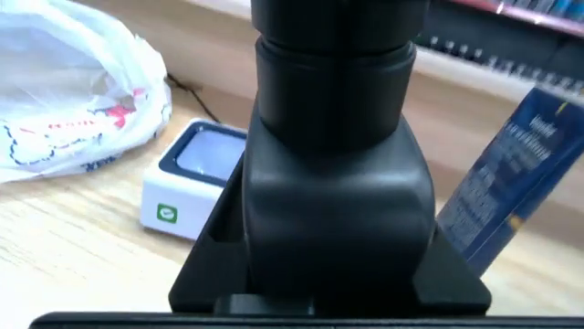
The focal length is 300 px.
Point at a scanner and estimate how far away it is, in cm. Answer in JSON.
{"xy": [196, 178], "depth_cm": 26.1}
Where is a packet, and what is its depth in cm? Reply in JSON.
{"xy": [511, 192], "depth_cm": 21.5}
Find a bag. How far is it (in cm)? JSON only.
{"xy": [73, 110], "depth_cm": 41.3}
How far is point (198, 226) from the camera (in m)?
0.265
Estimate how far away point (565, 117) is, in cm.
20.5
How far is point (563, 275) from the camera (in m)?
0.366
